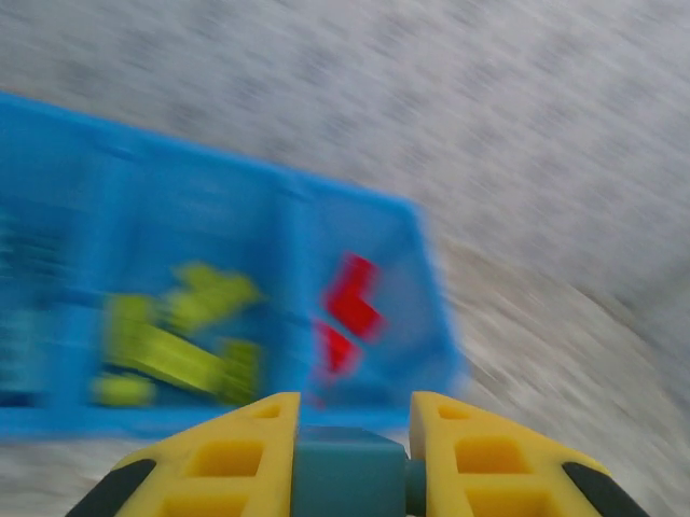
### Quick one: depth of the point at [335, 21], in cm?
Depth: 43.2 cm.

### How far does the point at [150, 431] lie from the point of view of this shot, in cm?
Depth: 29.6 cm.

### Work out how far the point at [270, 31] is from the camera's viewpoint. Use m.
The point at [270, 31] sits about 0.438 m away.

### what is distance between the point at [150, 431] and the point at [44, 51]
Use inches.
They're about 16.5 in apart.

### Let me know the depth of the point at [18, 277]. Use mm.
I'd say 355 mm.

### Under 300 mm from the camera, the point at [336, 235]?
no

